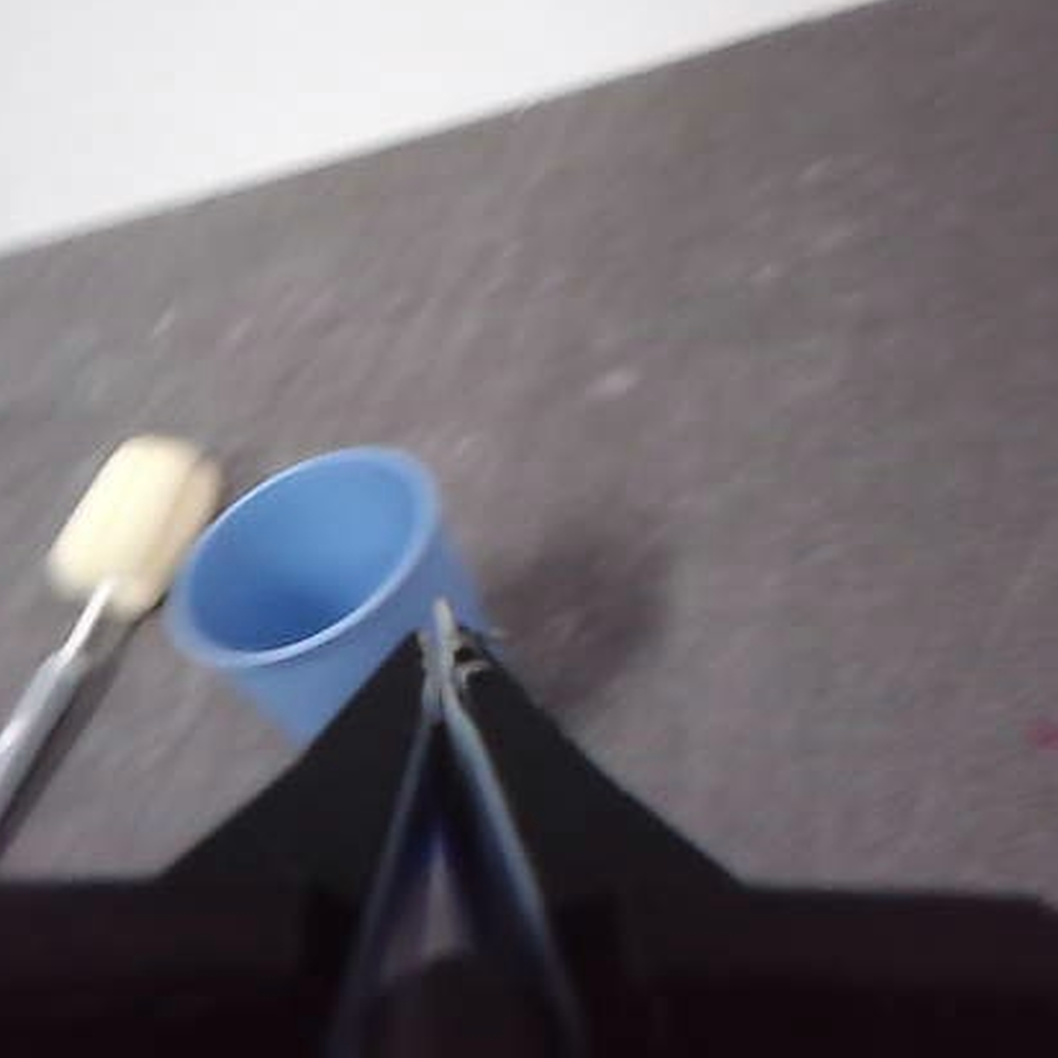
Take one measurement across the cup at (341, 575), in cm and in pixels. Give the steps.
Physical size ~ 7.6 cm
Edges: (202, 664), (441, 513)
Size in the image = sqrt((441 - 202)**2 + (664 - 513)**2) = 283 px
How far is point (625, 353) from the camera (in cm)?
52.3
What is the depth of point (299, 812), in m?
0.088
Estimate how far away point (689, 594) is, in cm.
40.2
